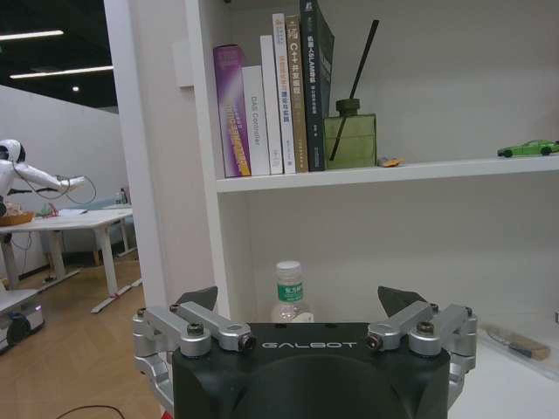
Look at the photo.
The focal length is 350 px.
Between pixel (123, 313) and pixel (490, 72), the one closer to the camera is pixel (490, 72).
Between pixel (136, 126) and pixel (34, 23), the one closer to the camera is pixel (136, 126).
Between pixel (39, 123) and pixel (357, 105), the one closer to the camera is pixel (357, 105).
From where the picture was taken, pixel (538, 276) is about 29 in away.
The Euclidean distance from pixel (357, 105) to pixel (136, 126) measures 18 in.
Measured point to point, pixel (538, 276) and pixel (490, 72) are 17 in apart.
